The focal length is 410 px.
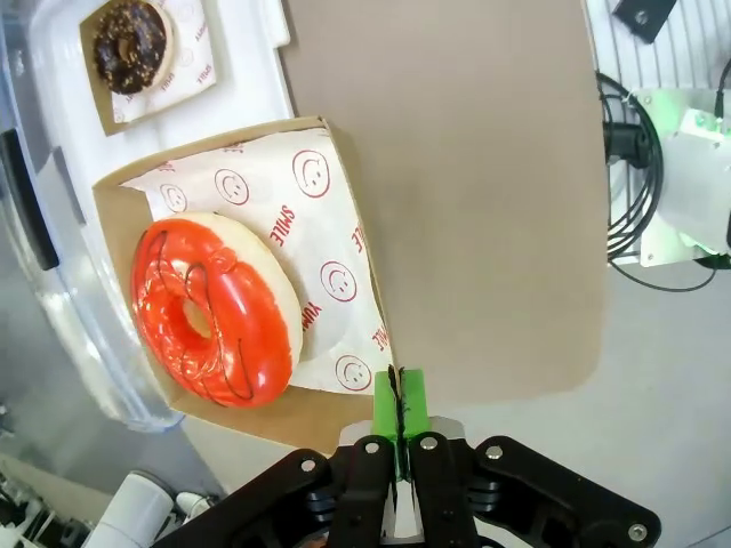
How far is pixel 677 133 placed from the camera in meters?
0.38

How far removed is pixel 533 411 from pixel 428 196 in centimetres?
138.6

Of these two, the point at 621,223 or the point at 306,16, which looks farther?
the point at 621,223

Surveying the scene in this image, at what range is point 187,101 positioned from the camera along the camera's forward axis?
13.30 inches

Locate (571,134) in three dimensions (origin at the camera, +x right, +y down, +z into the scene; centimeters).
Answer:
(17.9, -12.5, 31.2)

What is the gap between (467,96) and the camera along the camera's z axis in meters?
0.31

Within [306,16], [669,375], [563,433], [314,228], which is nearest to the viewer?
[314,228]

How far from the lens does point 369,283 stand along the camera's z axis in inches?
6.03

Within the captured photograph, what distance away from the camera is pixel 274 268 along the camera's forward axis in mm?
151

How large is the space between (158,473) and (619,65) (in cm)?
302.8

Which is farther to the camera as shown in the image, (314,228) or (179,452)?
(179,452)

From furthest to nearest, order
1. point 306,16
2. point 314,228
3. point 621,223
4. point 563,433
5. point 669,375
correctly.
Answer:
point 563,433, point 669,375, point 621,223, point 306,16, point 314,228

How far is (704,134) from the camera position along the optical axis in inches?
13.25

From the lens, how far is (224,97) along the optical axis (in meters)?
0.33

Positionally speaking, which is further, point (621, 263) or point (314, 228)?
point (621, 263)

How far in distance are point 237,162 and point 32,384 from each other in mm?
3300

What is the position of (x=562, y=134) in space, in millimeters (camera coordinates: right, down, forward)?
(171, -125, 313)

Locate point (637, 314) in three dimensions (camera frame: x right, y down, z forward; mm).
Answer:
(934, 121, 1194)

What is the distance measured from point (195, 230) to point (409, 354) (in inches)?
12.98

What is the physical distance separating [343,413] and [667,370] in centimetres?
165.1

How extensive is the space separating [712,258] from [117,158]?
76.1 centimetres

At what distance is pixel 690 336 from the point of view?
1.20 m

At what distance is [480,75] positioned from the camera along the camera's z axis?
0.30m
